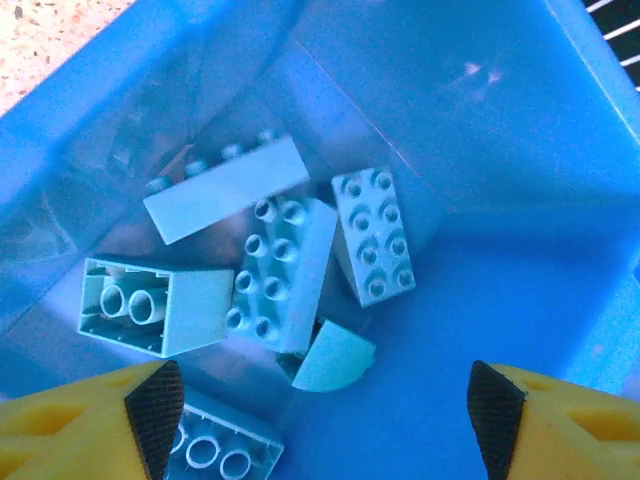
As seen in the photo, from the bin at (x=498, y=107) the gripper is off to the left.
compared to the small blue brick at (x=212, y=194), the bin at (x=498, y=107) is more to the right in this shot.
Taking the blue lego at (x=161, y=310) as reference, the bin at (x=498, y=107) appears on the right side in the photo.
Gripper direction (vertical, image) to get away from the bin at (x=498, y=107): down.
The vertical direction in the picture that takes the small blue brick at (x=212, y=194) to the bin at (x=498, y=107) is up.
